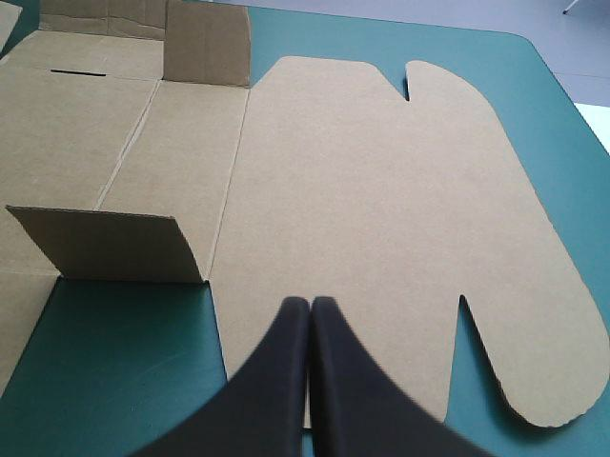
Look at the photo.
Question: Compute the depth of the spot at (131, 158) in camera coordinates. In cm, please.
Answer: 41.9cm

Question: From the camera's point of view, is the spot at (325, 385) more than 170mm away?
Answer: no

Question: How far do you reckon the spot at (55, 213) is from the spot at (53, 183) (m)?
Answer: 0.147m

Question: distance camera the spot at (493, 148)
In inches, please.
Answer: 19.4in

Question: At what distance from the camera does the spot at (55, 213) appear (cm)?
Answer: 25.8cm

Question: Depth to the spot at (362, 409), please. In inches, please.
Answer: 2.8in

